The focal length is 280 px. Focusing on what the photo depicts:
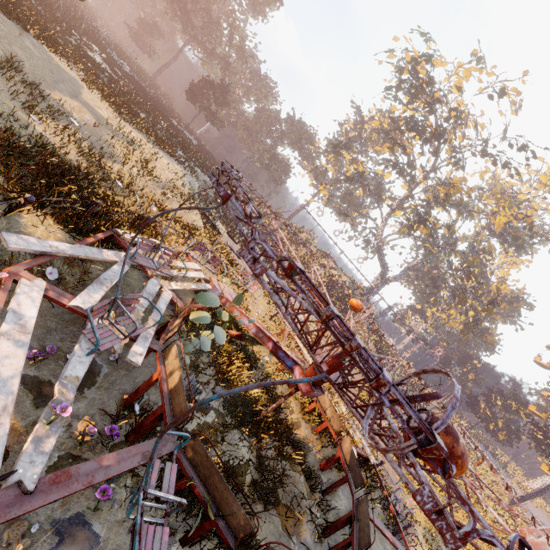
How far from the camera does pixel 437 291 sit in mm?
46406

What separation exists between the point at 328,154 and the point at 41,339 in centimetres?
5125

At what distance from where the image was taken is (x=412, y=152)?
2956 cm

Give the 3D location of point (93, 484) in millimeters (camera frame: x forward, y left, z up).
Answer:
(3104, 2051, -2362)

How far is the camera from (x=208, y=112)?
3944 centimetres

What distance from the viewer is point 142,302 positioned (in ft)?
19.4

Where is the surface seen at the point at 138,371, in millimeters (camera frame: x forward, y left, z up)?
(5910, 2927, -2078)

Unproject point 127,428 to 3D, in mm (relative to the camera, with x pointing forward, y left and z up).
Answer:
(5031, 2696, -2806)

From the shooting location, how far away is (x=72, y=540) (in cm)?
333

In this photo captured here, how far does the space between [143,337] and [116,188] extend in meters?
6.79

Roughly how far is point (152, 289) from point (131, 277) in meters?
1.17

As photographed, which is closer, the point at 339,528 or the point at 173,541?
the point at 173,541

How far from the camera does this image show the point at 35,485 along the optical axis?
2.67 meters

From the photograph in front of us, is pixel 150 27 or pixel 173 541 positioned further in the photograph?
pixel 150 27

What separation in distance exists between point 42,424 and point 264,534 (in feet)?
17.6

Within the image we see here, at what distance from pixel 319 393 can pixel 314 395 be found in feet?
0.63

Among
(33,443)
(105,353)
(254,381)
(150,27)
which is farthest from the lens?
(150,27)

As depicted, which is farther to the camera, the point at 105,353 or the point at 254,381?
the point at 254,381

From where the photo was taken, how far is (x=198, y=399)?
617cm

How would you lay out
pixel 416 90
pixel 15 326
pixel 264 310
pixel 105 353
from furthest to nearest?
pixel 416 90
pixel 264 310
pixel 105 353
pixel 15 326

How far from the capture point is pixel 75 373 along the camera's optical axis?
147 inches

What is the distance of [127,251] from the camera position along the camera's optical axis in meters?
3.91

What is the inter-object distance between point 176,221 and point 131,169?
9.64 ft
